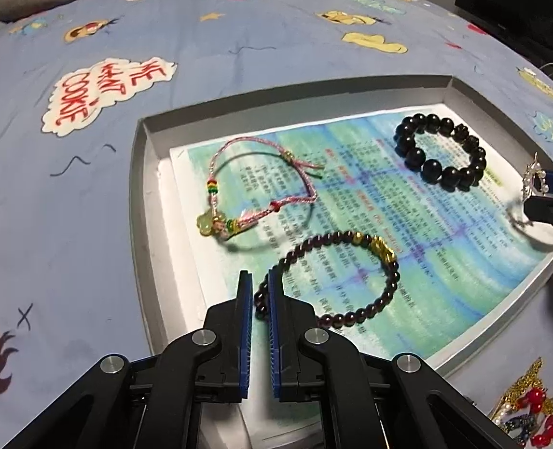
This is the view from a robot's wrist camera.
the grey tray near (x=140, y=225) camera distance (metres): 0.128
the printed paper near (x=430, y=273) camera distance (metres): 0.146
the cartoon-print bed cover near (x=20, y=176) camera distance (metres): 0.171
